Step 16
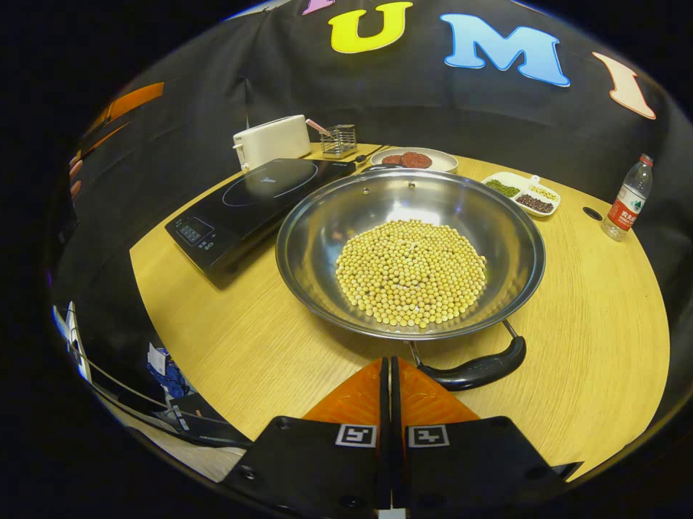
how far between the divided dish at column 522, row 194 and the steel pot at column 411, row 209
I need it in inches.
10.7 inches.
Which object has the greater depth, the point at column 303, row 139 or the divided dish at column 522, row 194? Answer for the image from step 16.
The point at column 303, row 139.
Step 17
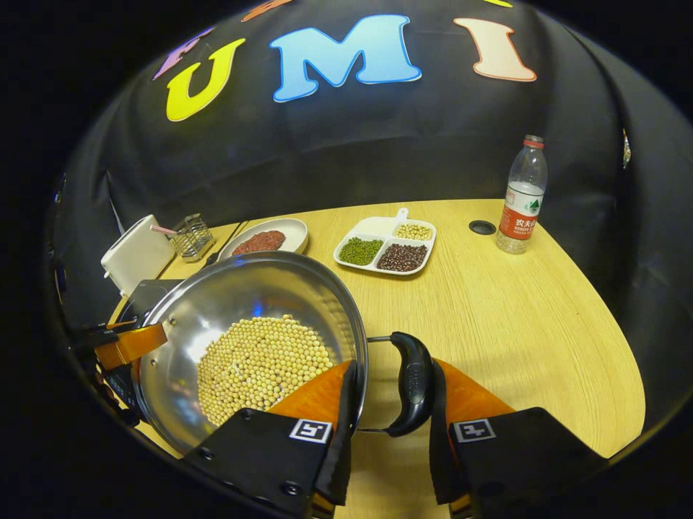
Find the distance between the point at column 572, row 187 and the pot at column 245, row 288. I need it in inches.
31.0 inches.
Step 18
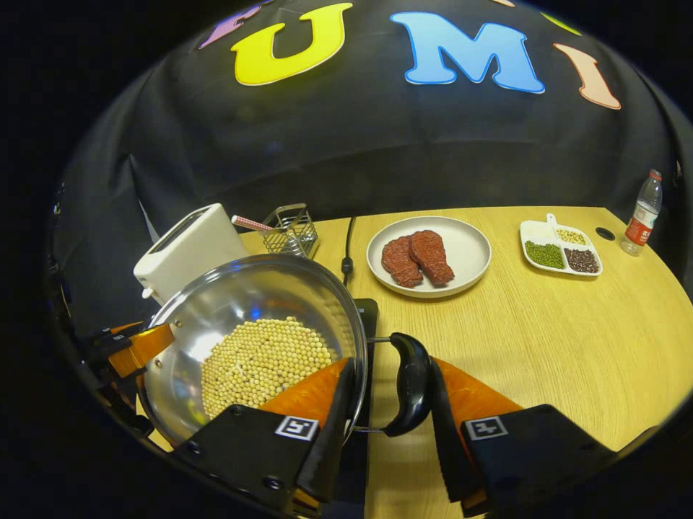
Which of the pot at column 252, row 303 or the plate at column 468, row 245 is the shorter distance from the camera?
The pot.
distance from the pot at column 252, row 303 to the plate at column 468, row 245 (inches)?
13.9 inches.
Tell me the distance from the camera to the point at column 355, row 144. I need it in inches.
18.0 inches.
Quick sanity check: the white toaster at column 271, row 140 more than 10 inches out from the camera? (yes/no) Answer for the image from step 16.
Yes.
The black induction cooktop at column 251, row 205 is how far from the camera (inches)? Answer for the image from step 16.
13.2 inches.
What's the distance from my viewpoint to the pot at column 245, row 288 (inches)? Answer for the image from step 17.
10.1 inches.
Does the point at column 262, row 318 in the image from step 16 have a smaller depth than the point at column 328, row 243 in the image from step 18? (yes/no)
Yes.
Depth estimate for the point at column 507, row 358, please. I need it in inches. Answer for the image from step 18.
7.8 inches.
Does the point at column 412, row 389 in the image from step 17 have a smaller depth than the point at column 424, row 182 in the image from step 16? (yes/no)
Yes.
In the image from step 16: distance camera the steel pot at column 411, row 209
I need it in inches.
11.9 inches.
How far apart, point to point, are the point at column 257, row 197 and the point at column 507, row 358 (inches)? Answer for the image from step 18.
25.9 inches.
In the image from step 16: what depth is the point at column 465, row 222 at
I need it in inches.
10.4 inches.
